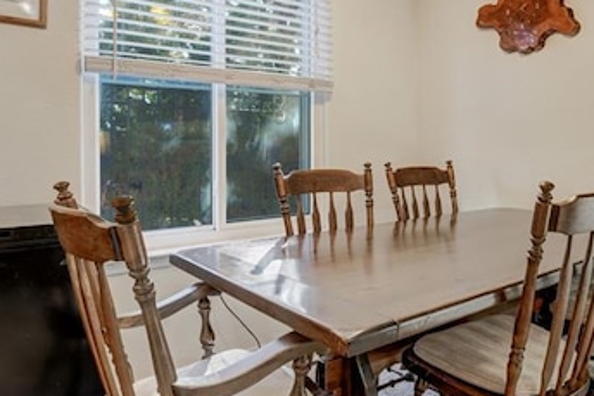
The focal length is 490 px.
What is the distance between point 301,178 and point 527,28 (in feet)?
5.11

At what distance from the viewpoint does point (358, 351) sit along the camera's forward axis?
3.42ft

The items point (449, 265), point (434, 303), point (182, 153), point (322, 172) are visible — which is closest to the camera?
point (434, 303)

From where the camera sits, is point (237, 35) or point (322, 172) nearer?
point (322, 172)

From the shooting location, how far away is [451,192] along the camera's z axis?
251 centimetres

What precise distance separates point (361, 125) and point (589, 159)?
1.34 meters

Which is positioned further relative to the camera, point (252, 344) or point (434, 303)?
point (252, 344)

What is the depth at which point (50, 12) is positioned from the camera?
7.02 feet

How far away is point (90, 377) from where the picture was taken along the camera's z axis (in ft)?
5.94

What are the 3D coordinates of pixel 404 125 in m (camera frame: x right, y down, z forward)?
(0.74, -0.49, 3.23)

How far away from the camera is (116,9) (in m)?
2.27

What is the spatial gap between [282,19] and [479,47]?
3.92ft

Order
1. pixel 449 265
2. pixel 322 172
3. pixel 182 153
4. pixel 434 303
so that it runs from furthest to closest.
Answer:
pixel 182 153, pixel 322 172, pixel 449 265, pixel 434 303

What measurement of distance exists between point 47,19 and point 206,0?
0.68 meters

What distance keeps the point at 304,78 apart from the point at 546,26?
1364 mm

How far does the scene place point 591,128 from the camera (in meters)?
2.27

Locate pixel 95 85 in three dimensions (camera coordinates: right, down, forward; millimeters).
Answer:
(-841, -499, 2300)

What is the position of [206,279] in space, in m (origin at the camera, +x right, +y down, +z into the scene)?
(-0.25, 0.23, 1.59)

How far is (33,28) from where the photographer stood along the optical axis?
2114mm

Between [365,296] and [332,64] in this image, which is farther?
[332,64]

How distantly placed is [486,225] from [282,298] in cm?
122

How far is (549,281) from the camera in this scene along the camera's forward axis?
4.53ft

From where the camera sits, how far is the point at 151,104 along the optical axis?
2.46m
